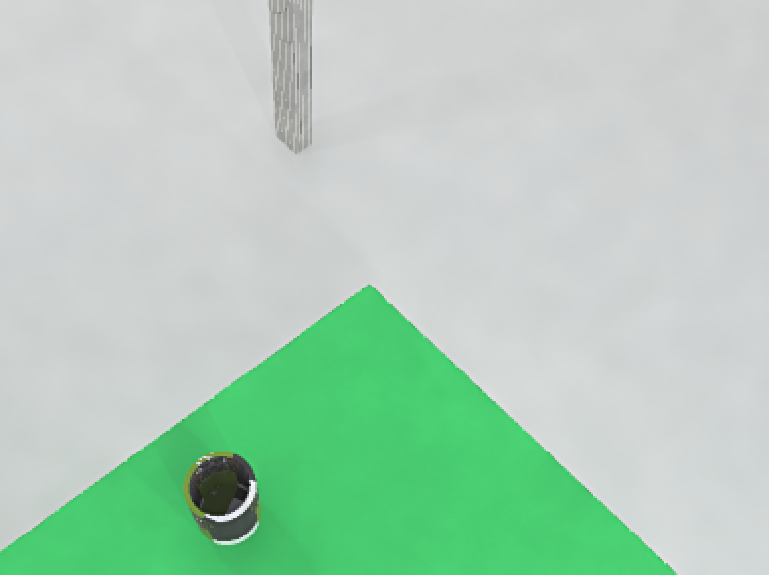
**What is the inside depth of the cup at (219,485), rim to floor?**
approx. 5.6 cm

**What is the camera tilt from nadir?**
approx. 34°

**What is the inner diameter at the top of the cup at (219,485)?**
approx. 3.9 cm

